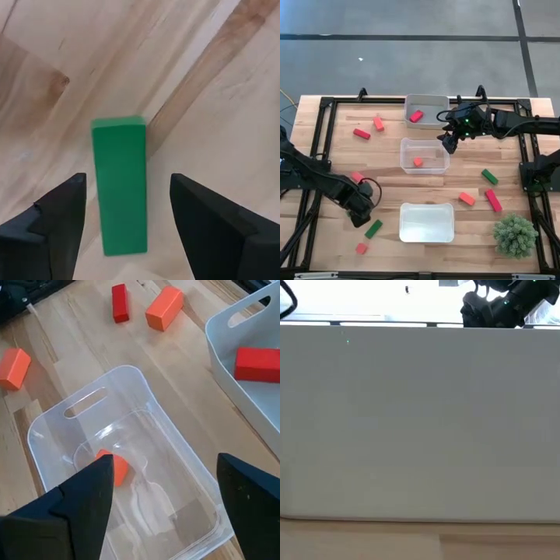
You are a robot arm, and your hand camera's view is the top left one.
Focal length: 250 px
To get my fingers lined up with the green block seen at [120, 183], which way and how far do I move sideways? For the green block seen at [120, 183]: 0.5 cm to the left.
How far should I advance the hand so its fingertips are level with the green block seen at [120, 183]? Estimated 1.2 cm.
